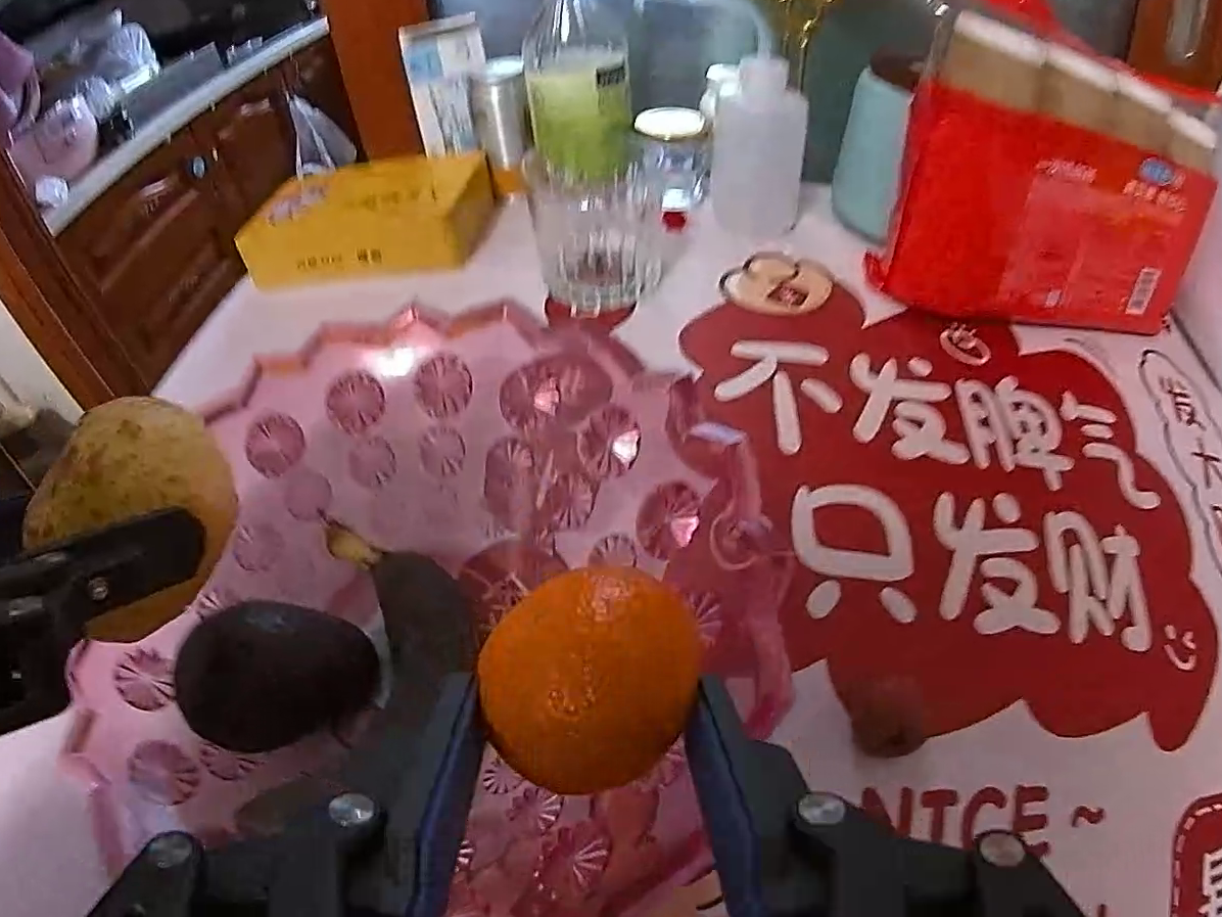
need width of the orange @ (590, 678)
A) 4.0 cm
B) 6.1 cm
Answer: A
Which of the pink bowl @ (419, 397) and the orange @ (590, 678) is at the front, depth-wise?
A) the orange
B) the pink bowl
Answer: A
